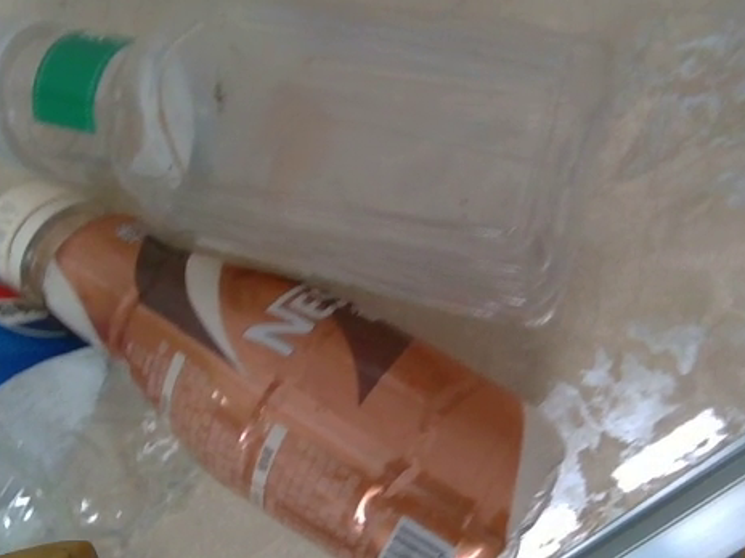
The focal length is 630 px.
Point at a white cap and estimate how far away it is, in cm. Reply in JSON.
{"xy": [28, 206], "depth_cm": 17.0}
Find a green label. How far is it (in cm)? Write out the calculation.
Pixel: (71, 69)
Edges: (56, 126), (91, 36)
Apparent size = √((91 - 56)² + (126 - 36)²) = 97 px
Physical size ≈ 2.4 cm
Distance = focal length × physical size / apparent size = 630 × 2.4 / 97 = 15.6 cm
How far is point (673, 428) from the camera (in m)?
0.190
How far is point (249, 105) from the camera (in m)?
0.144
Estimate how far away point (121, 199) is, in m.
0.175
